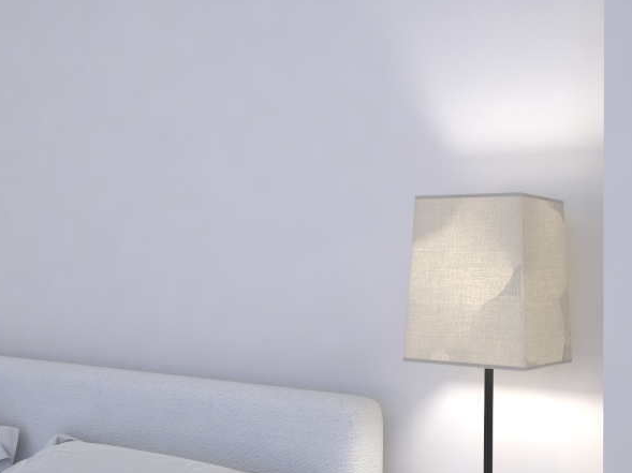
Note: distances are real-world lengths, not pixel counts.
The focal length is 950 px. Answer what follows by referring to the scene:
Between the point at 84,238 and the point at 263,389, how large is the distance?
0.77m

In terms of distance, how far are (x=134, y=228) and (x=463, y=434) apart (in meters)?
0.97

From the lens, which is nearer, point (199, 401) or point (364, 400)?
point (364, 400)

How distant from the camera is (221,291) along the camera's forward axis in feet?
7.07

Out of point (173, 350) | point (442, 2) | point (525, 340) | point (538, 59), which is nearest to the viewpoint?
point (525, 340)

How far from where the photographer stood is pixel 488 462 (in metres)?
1.59

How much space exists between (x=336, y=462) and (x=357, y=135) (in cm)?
66

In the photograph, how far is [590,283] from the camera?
1.69 m

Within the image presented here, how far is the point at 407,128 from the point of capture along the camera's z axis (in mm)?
1903

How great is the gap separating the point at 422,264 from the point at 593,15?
0.56 m

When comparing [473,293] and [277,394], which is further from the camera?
[277,394]

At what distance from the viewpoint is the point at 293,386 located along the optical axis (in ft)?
6.67

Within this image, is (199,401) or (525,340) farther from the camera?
(199,401)

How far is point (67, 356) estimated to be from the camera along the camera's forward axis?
7.99 feet

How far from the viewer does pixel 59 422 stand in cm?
219

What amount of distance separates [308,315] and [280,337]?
88 millimetres

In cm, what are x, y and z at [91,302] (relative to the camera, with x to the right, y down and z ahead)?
(-57, 17, 239)

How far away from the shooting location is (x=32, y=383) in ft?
7.39

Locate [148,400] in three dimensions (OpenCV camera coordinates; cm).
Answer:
(-36, 35, 204)

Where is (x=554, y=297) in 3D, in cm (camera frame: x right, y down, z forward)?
(39, 10, 158)

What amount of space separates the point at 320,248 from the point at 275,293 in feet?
0.50

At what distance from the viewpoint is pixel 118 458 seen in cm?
177

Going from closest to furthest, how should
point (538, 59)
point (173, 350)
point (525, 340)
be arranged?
point (525, 340), point (538, 59), point (173, 350)
